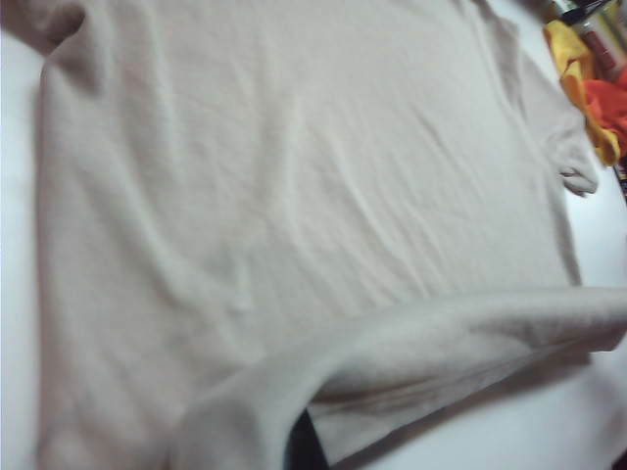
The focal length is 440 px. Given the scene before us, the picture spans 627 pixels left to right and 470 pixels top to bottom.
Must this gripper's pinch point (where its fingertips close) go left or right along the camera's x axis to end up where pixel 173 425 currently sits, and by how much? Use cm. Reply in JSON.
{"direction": "left", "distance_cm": 5.0}

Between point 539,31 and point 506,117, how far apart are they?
303 mm

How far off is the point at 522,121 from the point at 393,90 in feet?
0.800

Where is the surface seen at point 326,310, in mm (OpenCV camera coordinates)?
(3, 42, 247)

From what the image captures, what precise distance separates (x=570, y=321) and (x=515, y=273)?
118mm

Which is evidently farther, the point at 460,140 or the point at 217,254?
the point at 460,140

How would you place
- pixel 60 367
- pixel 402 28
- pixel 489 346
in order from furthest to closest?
pixel 402 28
pixel 489 346
pixel 60 367

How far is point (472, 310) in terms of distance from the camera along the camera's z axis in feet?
0.805

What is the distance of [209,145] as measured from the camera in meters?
0.226

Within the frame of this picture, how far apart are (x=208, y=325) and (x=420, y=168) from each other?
221mm

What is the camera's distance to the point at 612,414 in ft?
1.505

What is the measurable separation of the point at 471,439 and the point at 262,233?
200mm

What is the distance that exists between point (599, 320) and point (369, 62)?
0.252m

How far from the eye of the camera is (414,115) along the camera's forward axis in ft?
1.212

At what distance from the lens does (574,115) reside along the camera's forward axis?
67.4cm

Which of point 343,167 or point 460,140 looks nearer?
point 343,167

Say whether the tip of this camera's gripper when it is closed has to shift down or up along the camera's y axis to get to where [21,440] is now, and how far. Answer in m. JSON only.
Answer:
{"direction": "down", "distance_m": 0.029}

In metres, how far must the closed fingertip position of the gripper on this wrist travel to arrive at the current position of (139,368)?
0.103

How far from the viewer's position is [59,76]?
18.8cm

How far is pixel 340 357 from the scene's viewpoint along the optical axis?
0.186m

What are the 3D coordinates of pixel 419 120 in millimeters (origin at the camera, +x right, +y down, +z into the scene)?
(82, -96, 371)

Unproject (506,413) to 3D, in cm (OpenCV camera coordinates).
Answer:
(13.7, 13.2, 33.3)

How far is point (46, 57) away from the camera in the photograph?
0.187 metres

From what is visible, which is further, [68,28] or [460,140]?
[460,140]

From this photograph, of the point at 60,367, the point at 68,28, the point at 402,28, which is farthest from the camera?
the point at 402,28

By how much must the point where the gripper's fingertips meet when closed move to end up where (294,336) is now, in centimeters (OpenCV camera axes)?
(-0.5, 1.4, 13.4)

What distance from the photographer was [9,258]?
0.519 ft
